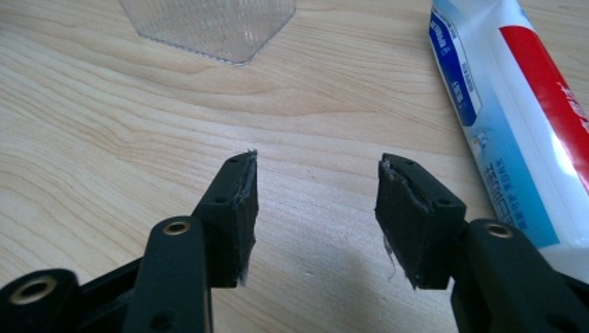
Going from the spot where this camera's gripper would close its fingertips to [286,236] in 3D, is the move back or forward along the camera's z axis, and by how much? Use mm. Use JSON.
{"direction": "forward", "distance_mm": 20}

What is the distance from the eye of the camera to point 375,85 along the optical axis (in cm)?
18.3

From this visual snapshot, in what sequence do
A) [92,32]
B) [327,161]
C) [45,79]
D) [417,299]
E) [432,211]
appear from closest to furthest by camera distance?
1. [432,211]
2. [417,299]
3. [327,161]
4. [45,79]
5. [92,32]

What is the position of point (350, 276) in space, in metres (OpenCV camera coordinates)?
(0.023, 0.044, 0.121)

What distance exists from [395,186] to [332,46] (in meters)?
0.15

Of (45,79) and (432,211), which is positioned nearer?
(432,211)

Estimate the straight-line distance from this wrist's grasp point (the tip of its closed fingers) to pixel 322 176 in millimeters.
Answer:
36

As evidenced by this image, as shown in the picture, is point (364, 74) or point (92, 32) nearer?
point (364, 74)

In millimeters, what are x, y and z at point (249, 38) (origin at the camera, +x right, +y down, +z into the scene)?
(-28, -81, 191)

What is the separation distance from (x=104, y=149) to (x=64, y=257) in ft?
0.20

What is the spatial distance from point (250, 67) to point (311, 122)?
0.208 ft

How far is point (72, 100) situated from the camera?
189mm

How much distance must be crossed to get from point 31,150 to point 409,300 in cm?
20.7

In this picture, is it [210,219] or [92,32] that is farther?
[92,32]

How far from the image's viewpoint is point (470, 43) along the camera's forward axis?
16.2 centimetres

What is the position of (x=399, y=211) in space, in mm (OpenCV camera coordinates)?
(30, 13, 86)

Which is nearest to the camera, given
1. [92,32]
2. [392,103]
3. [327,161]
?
[327,161]

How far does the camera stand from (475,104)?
0.464 ft

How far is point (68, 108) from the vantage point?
0.608 ft

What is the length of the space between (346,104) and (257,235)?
0.09 metres

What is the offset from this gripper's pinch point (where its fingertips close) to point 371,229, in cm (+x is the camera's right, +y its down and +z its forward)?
(2.5, 2.1, 1.9)

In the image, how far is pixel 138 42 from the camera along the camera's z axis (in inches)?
8.74

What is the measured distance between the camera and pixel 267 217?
5.41 inches

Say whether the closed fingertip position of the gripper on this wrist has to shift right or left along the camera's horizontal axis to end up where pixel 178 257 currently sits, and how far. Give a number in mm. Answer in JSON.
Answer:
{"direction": "left", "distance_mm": 31}

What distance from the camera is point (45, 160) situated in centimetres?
16.3

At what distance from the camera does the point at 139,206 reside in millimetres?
144

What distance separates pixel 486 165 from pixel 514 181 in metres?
0.02
